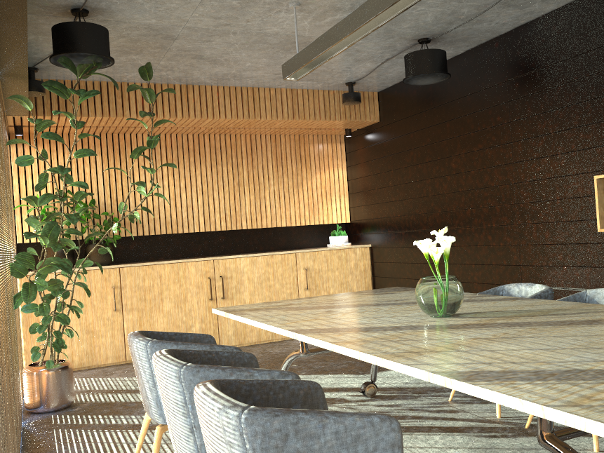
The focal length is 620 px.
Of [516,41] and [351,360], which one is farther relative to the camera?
[351,360]

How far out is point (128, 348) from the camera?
805cm

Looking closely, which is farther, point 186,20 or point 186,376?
point 186,20

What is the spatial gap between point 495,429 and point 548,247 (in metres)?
2.46

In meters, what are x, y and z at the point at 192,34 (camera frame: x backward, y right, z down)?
(-6.08, -1.06, -1.85)

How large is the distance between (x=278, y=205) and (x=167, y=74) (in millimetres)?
2894

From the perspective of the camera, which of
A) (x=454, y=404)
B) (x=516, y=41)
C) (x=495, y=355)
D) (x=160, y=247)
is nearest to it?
(x=495, y=355)

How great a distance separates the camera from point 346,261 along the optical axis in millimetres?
9344

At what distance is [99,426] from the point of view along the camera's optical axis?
17.2 ft

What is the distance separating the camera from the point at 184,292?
27.4 feet

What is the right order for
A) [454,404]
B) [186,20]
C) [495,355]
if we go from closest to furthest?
[495,355] → [454,404] → [186,20]

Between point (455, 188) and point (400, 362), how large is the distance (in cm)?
529

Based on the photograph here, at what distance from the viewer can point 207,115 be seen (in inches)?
319

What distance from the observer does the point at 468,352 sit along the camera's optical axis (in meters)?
2.65

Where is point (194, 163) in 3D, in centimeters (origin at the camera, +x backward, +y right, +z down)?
(-931, -159, -93)

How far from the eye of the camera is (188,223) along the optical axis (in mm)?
9079

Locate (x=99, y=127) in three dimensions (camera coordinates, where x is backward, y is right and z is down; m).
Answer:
(-8.17, -2.63, -1.29)

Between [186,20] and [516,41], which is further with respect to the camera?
[516,41]

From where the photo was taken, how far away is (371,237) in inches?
373

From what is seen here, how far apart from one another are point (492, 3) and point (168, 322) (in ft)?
18.0

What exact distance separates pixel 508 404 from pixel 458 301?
1.74m

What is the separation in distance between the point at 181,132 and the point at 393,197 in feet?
10.3

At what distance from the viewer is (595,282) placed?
569 cm
